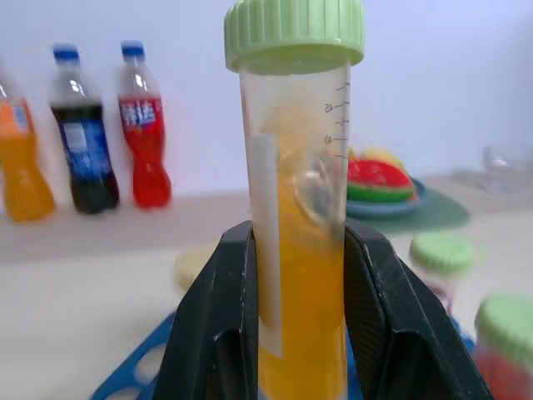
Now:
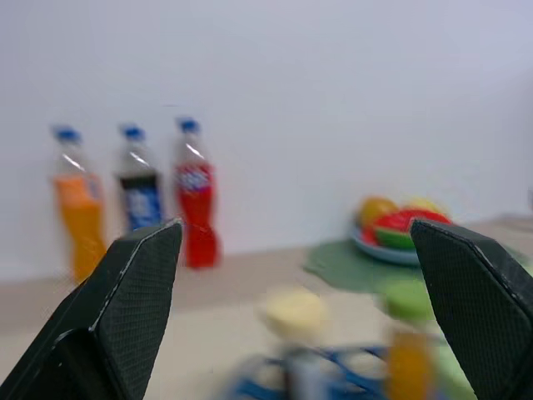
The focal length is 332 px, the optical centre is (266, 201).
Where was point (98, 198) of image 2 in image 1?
[30, 129]
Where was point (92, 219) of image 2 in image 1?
[24, 152]
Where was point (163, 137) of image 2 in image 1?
[105, 63]
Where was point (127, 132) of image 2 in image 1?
[61, 55]
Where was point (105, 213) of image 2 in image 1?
[41, 146]
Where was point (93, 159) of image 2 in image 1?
[22, 83]
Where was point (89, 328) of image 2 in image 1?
on the gripper
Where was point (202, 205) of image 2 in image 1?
[149, 143]
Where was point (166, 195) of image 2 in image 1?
[109, 129]
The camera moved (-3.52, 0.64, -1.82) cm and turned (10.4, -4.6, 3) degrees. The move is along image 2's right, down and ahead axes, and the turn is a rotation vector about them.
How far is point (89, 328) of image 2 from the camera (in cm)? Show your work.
Same point in image 1: it moves with the camera, so can't triangulate
Estimated depth ≈ 5.6 cm
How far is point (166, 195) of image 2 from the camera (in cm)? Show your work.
Same point in image 1: (109, 129)
Lens distortion: small
Corrected for the turn = (109, 129) rotated by (-10.4, 4.6, -3) degrees = (141, 199)
Shift in x = 141 − 166 = -25 px
Pixels from centre = 141 − 266 = -125 px
Depth = (focal length × move right − pixels from centre × move ahead) ÷ shift = (332 × (-3.52) − (-125) × (-1.82)) ÷ (-25) = (-1168.64 − 227.5) ÷ (-25) = -1396.14 ÷ (-25) = 55.8 cm
